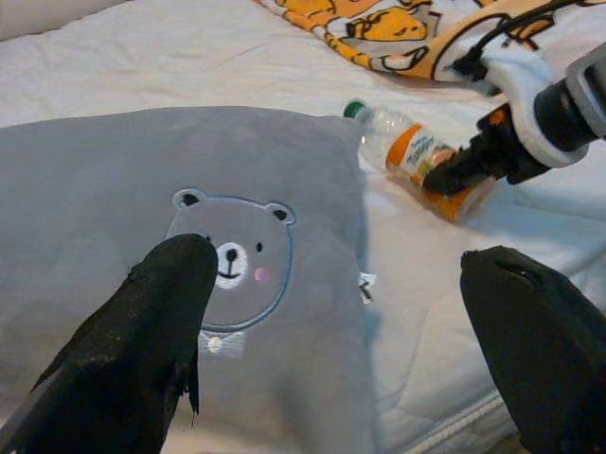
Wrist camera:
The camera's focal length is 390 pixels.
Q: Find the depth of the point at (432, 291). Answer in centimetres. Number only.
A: 34
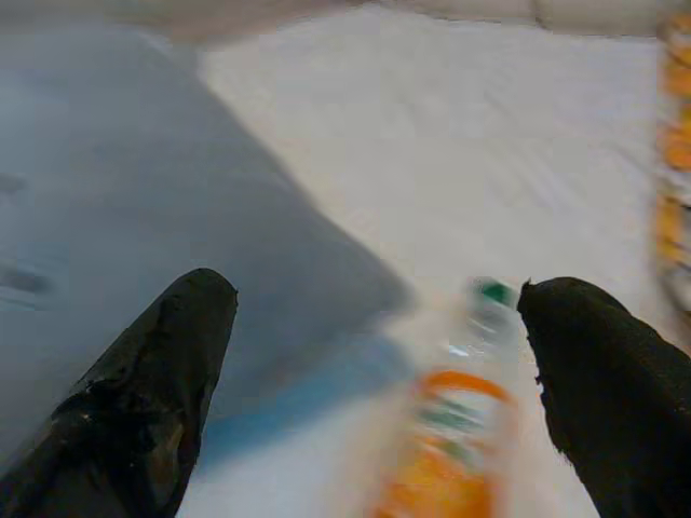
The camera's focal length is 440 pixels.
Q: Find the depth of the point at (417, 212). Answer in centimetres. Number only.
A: 44
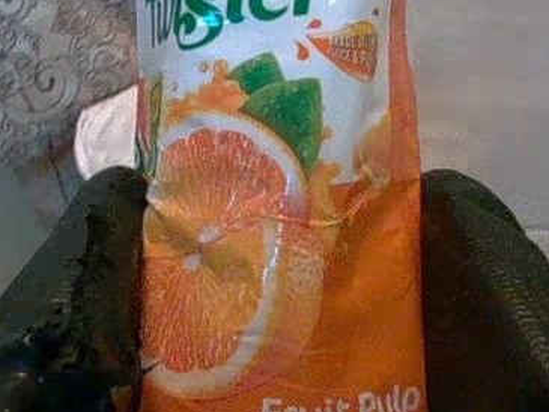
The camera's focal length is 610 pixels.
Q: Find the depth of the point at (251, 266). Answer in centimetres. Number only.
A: 7
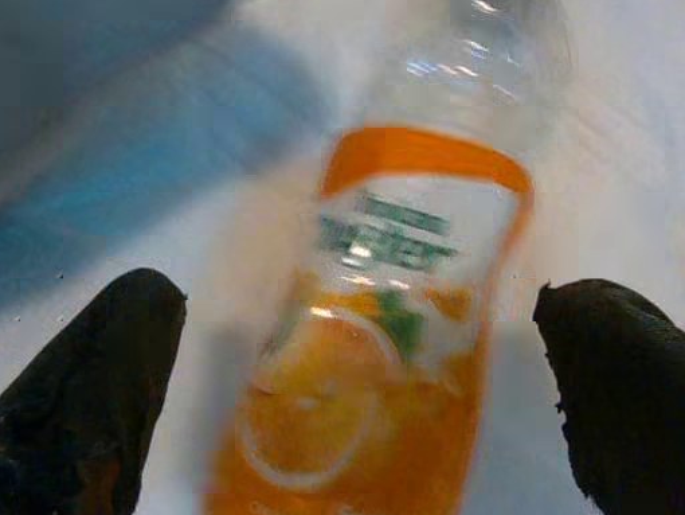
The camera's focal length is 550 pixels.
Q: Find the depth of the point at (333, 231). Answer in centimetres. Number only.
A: 13
